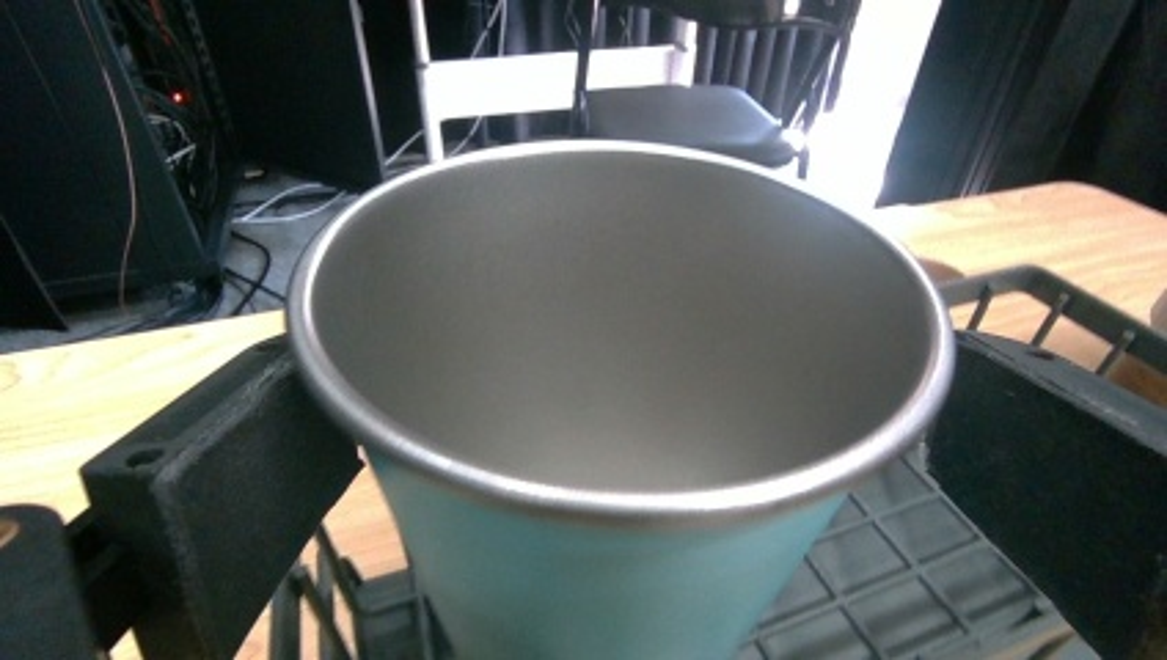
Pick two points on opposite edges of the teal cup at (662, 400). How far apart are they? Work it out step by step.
Real size ≈ 5.9 cm
Edge pixels: (320, 400), (942, 400)
Size in the image = 942 − 320 = 622 px
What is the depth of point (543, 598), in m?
0.064
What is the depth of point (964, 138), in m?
1.287
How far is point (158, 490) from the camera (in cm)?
5.4
